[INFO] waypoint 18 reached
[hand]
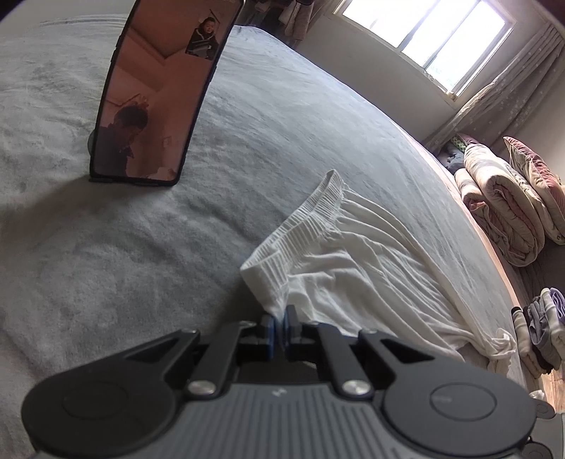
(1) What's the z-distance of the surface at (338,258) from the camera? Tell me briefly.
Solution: 20.7 centimeters from the camera.
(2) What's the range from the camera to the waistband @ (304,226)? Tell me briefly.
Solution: About 20.8 centimeters.
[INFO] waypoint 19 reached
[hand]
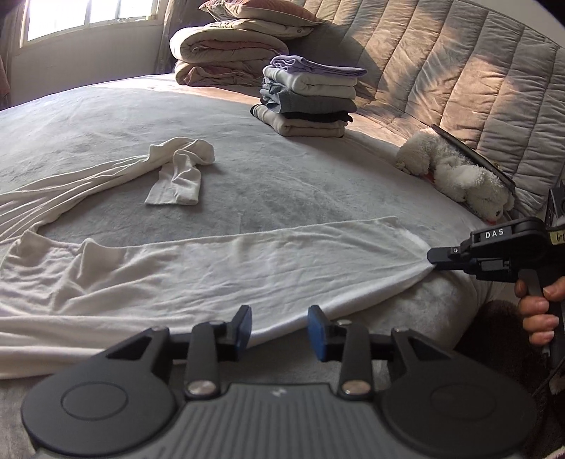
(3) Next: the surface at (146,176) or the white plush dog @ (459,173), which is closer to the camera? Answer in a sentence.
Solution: The nearer one is the surface at (146,176).
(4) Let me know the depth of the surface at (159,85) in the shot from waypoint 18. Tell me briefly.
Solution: Somewhere near 14.5 centimeters.
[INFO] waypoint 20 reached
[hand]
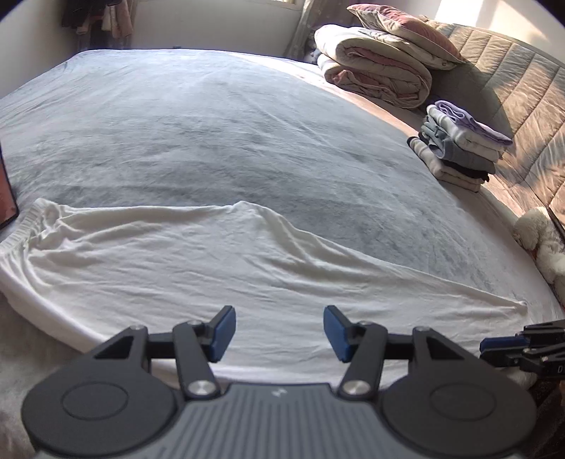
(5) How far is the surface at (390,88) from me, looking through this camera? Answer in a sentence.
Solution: I'd estimate 95.6 centimeters.
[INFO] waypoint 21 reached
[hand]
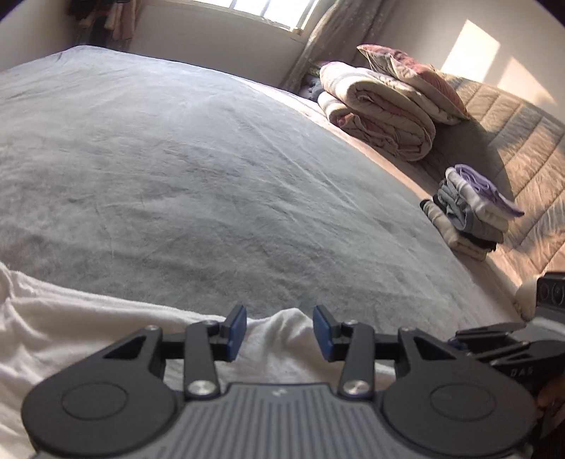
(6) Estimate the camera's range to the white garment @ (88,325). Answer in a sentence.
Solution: The camera is 12.2 centimeters from the white garment @ (88,325).
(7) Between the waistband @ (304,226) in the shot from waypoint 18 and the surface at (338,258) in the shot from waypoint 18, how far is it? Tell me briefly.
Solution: About 3.7 centimeters.
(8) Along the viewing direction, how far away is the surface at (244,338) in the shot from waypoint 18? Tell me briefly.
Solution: Roughly 10.0 centimeters from the viewpoint.
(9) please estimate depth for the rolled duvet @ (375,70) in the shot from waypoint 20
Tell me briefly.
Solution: Looks like 89.4 centimeters.
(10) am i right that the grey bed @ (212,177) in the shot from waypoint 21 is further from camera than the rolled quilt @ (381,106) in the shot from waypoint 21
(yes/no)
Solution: no
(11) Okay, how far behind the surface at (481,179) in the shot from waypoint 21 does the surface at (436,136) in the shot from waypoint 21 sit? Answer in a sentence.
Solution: I'd say 62.1 centimeters.
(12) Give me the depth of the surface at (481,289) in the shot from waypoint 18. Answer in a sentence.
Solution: Its depth is about 44.3 centimeters.
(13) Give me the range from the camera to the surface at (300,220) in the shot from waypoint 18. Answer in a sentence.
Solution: It's roughly 21.4 centimeters from the lens.
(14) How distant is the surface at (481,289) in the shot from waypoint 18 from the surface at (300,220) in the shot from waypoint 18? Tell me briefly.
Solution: Looks like 49.3 centimeters.
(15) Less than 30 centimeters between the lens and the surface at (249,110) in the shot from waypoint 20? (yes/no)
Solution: no
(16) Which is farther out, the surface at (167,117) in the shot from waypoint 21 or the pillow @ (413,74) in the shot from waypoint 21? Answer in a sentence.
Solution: The more distant is the pillow @ (413,74) in the shot from waypoint 21.
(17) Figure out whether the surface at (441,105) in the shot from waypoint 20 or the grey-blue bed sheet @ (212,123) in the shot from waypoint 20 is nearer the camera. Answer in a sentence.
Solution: It's the grey-blue bed sheet @ (212,123) in the shot from waypoint 20.
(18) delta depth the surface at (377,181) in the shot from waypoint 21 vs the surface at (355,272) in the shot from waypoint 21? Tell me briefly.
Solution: Looks like 32.3 centimeters.
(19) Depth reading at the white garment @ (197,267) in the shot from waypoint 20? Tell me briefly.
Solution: Depth: 22.0 centimeters.
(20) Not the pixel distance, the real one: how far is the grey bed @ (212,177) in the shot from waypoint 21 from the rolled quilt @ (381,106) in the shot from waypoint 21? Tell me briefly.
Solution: ~93.5 centimeters
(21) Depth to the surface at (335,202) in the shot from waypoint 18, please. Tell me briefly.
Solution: Approximately 27.3 centimeters.
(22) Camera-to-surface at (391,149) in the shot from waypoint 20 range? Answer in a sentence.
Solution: Its depth is about 57.0 centimeters.
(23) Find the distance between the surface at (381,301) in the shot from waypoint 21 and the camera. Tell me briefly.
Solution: Somewhere near 27.1 centimeters.
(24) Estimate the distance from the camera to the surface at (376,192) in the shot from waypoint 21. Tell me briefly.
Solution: Depth: 53.7 centimeters.
